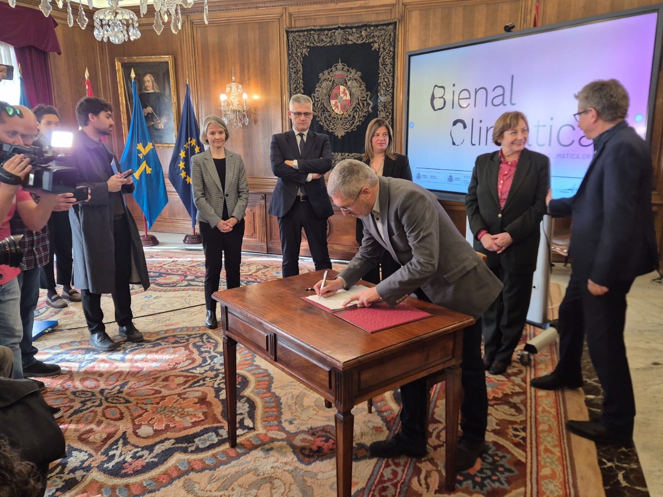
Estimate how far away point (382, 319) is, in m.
1.77
